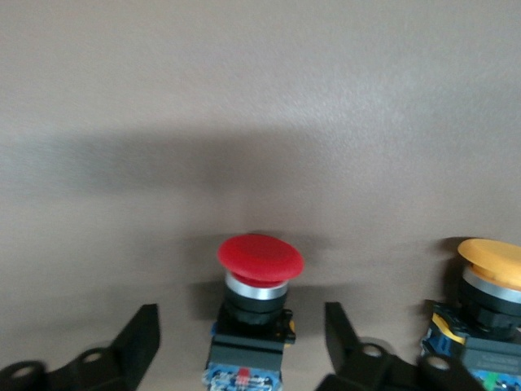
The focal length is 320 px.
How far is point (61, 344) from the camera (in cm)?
16.9
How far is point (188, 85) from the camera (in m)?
0.144
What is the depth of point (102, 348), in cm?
11.2
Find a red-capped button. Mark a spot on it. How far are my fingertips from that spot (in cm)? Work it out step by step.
Where the fingertips would meet: pixel (241, 311), depth ≈ 16.4 cm
Red-capped button: pixel (259, 260), depth ≈ 13.6 cm
Ahead = object depth - fingertip depth = 13.6 - 16.4 = -2.8 cm
Right of the fingertips ≈ 0.9 cm
Down from the fingertips ≈ -3.2 cm
Straight-line distance = sqrt(ahead^2 + right^2 + down^2) = sqrt((-2.8)^2 + 0.9^2 + (-3.2)^2) = 4.3 cm
